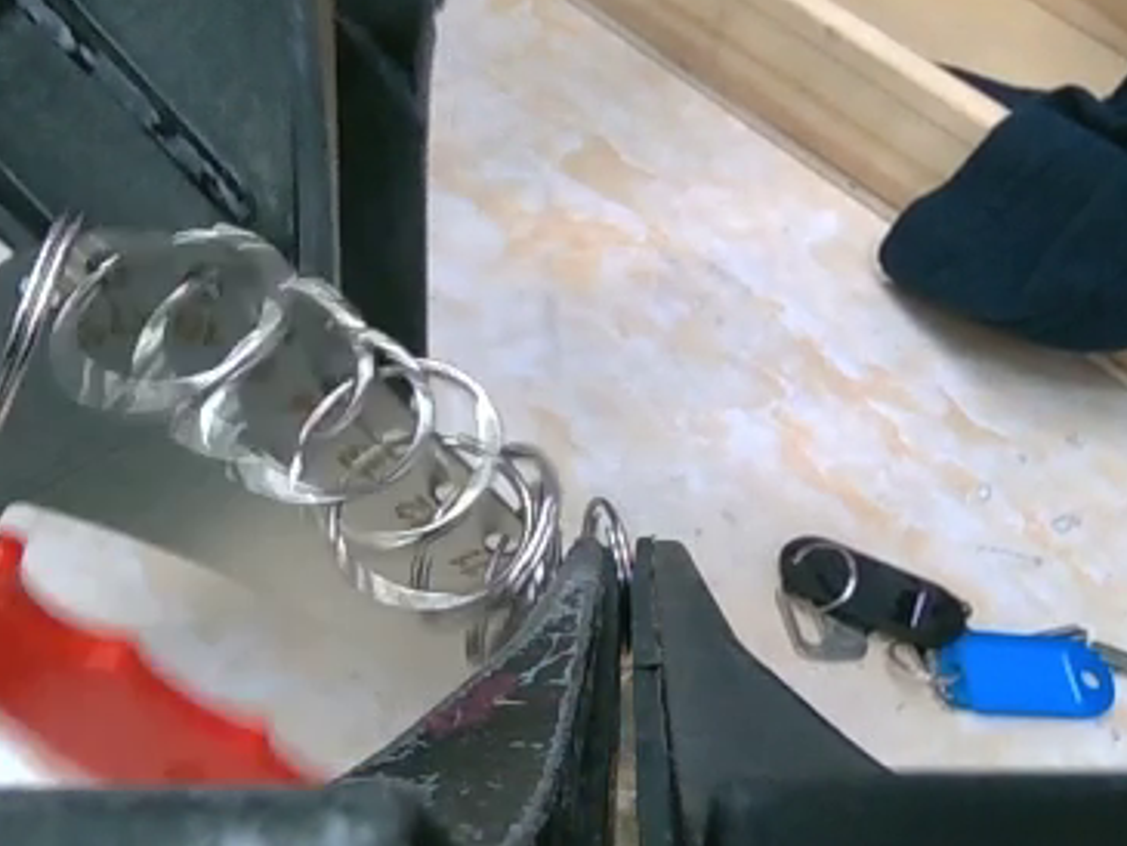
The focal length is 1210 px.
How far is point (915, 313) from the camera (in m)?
0.398
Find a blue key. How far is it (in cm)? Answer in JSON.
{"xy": [1029, 674], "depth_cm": 29.9}
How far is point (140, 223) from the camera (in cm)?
15.1
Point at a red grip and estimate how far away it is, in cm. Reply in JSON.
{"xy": [75, 686], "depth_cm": 15.9}
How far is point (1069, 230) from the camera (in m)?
0.356
